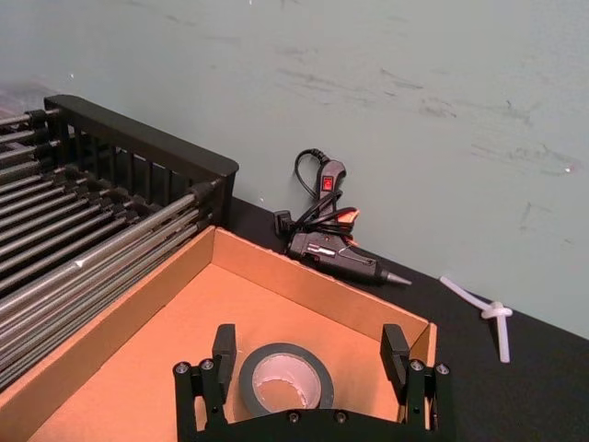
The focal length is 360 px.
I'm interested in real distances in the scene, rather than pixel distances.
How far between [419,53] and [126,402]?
335mm

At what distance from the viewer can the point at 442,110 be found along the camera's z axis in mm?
314

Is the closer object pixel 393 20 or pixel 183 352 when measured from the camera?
pixel 183 352

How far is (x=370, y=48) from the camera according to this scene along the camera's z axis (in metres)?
0.315

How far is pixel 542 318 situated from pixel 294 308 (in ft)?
0.846

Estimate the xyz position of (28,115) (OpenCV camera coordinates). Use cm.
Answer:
(-25.2, -10.4, 33.6)

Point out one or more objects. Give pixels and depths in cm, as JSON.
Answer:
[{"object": "silver tape", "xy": [285, 376], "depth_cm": 24.3}]

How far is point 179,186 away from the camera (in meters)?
0.338

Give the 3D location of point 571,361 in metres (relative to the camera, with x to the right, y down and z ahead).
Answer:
(0.251, 0.123, 0.327)

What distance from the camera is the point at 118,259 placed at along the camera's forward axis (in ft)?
0.748

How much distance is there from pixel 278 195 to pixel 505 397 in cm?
28.6

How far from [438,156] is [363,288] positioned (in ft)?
0.469

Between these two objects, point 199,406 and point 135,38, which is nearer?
point 199,406

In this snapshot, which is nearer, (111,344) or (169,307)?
(111,344)

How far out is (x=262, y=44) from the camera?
351 millimetres

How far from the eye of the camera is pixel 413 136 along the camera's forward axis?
13.09 inches

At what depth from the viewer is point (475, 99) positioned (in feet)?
0.986

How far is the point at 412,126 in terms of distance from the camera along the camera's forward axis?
0.329 metres
